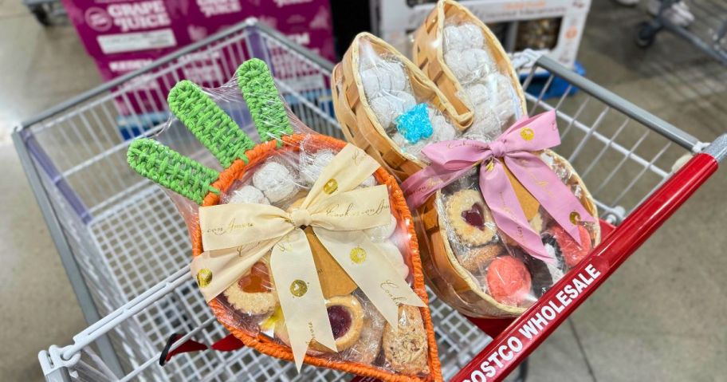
the pink ribbon bow at x=499, y=181 maximum length - 19.0 centimeters
estimated width of the cream ribbon bow at x=294, y=253 - 18.6 centimeters
depth reading for the woven wicker basket at x=408, y=164 - 61.1 centimeters
